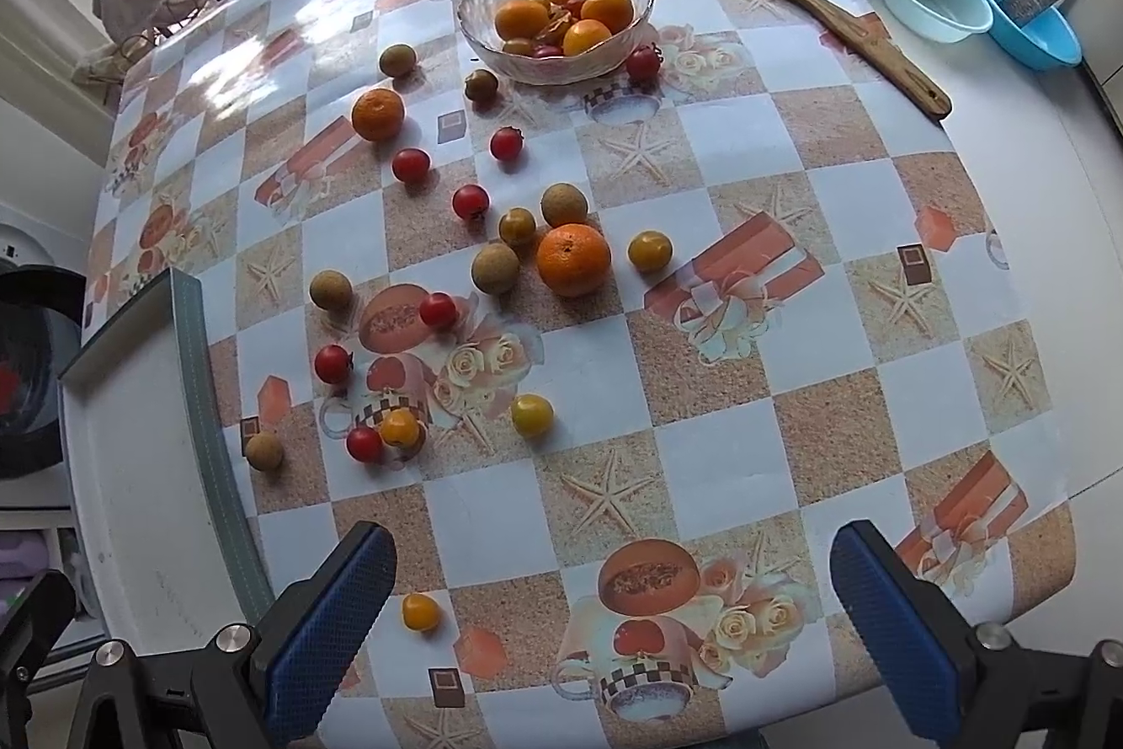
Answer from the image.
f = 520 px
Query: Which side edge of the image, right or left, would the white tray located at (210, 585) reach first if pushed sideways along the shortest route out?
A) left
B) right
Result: A) left
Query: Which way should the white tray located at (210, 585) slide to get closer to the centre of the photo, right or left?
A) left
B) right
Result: B) right
